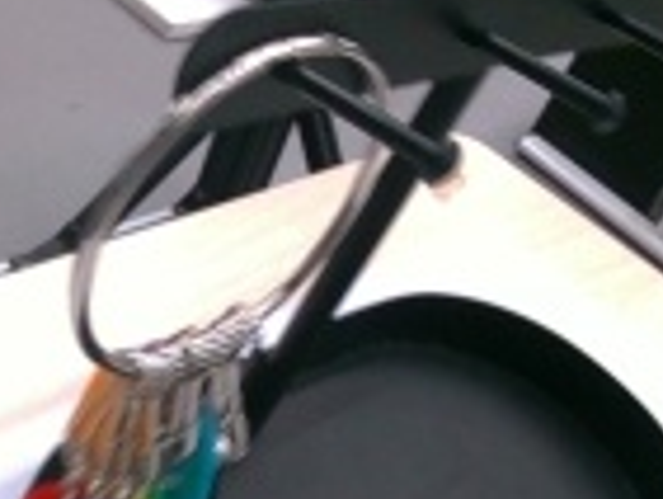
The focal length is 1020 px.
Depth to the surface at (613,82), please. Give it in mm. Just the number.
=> 2110
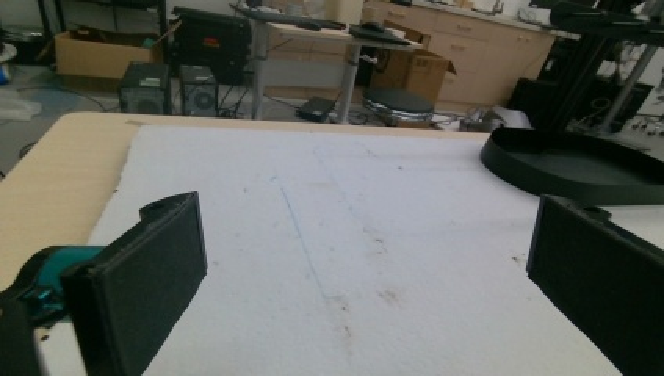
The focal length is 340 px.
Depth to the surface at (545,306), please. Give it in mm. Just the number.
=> 235
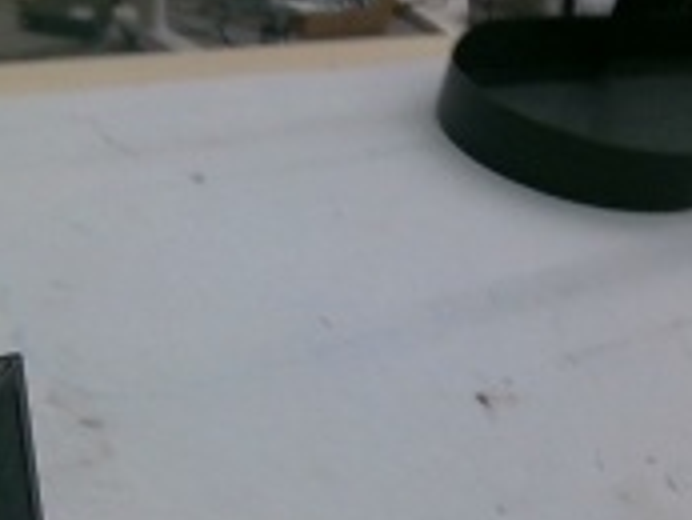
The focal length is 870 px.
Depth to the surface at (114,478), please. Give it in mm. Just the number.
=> 218
